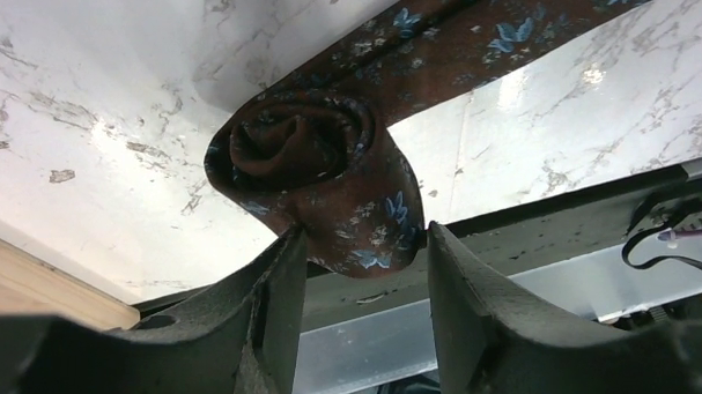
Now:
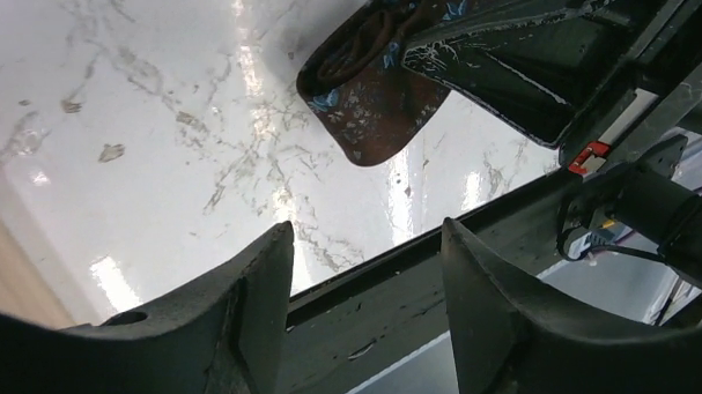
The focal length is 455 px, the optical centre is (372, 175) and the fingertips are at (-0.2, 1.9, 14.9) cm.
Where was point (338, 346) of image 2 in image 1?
[348, 293]
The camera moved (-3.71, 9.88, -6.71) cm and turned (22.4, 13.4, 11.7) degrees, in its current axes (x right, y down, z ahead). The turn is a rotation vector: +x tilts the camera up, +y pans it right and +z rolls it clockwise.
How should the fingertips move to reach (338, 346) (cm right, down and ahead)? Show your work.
In image 1: (348, 293)
Lens distortion: small
With the camera's turn undone = (348, 293) rotated by (-22.4, -13.4, -11.7) degrees = (273, 543)
Shift in y = 543 - 346 = 197 px
Pixels from centre = 543 - 175 = 368 px
Depth = (focal length * move down - pixels from centre * move ahead) / shift = (455 * 9.88 - 368 * (-6.71)) / 197 = (4495.4 - (-2469.28)) / 197 = 6964.68 / 197 = 35.4 cm
Right of the camera = (x - centre x) * depth / focal length = (338 - 372) * 35.4 / 455 = -2.6 cm
Down from the camera = (y - centre y) * depth / focal length = (346 - 175) * 35.4 / 455 = 13.3 cm
Offset = (right, down, depth) - fingertips = (-2.6, 13.3, 35.4) - (-0.2, 1.9, 14.9) = (-2.4, 11.4, 20.5) cm
Between the fingers? no
